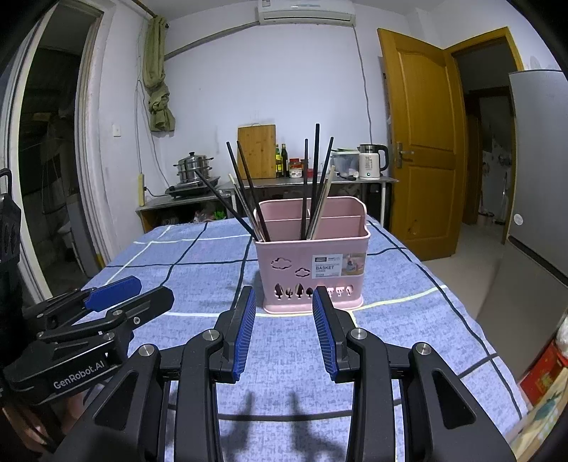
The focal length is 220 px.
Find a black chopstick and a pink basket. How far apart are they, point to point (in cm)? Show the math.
Black chopstick: pixel (267, 235), depth ≈ 29.1 cm
Pink basket: pixel (293, 265), depth ≈ 26.9 cm
Difference in the image plane ≈ 5.1 cm
Depth difference = 29.1 - 26.9 = 2.2 cm
Distance = √(difference in the image plane² + depth difference²) = √(5.1² + 2.2²) = 5.6 cm
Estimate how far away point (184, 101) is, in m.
1.462
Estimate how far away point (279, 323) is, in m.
0.274
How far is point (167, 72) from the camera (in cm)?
132.2
